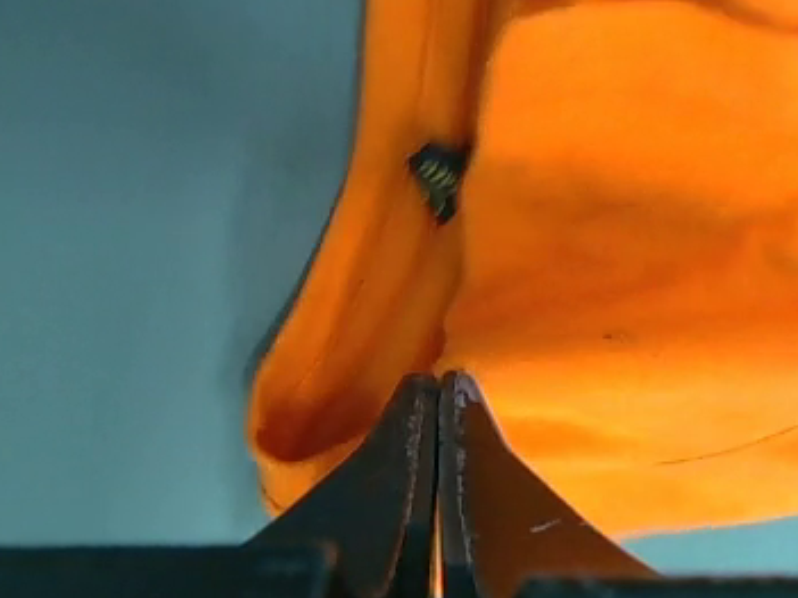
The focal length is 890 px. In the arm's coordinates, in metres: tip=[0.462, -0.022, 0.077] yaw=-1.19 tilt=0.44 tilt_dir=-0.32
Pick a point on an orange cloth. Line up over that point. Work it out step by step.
Orange cloth: pixel (776, 12)
Where the gripper would land: (369, 249)
Offset right in the picture ≈ 0.083 m
Offset up in the picture ≈ 0.048 m
Picture right, in the arm's axes = (cos(yaw), sin(yaw)) = (cos(-1.19), sin(-1.19)) = (0.372, -0.928)
Picture up, in the arm's axes = (-sin(yaw), cos(yaw)) = (0.928, 0.372)
Move = offset right × picture right + offset up × picture up = 0.083 × (0.372, -0.928) + 0.048 × (0.928, 0.372) = (0.075, -0.059) m
New position = tip + move = (0.462, -0.022) + (0.075, -0.059) = (0.537, -0.081) m
Length of the move = √(0.075² + (-0.059)²) = 0.095 m
Lined up already (within 0.02 m)? 0.095 ≥ 0.02, so no
